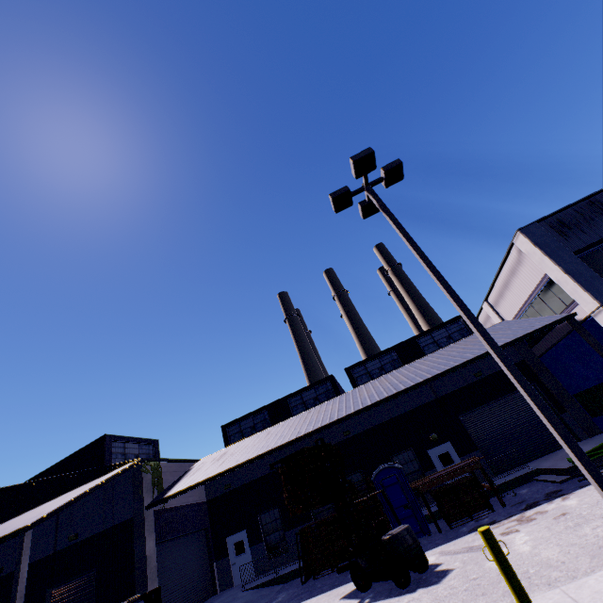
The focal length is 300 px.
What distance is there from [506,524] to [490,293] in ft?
51.0

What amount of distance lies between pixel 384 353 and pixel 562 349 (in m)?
11.4

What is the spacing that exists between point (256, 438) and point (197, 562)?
7591 millimetres

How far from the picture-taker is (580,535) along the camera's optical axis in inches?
274

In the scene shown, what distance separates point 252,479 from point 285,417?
5426 mm

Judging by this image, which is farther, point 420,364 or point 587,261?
point 420,364

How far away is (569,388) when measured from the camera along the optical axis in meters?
18.0

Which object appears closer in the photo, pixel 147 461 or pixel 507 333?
pixel 507 333

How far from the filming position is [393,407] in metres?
20.5

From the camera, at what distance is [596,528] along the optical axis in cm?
700

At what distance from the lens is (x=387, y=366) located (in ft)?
81.6

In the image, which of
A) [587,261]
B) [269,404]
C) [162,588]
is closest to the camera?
[587,261]

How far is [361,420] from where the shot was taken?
813 inches

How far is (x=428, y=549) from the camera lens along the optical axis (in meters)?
10.8

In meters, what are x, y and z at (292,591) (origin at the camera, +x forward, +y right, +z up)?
(13.23, -0.39, -12.72)

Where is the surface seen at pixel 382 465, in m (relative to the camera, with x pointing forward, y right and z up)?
(14.24, 3.85, -7.77)

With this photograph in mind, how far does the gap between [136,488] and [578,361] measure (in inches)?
989

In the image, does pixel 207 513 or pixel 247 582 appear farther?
pixel 207 513

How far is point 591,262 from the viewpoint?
46.6 ft

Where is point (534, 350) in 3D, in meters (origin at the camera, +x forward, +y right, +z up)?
(19.58, 15.14, -3.15)

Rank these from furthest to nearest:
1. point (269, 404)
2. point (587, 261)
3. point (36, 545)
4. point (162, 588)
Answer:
1. point (269, 404)
2. point (36, 545)
3. point (162, 588)
4. point (587, 261)

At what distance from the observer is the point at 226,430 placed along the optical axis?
86.4 feet

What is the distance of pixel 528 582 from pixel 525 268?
15.4 meters
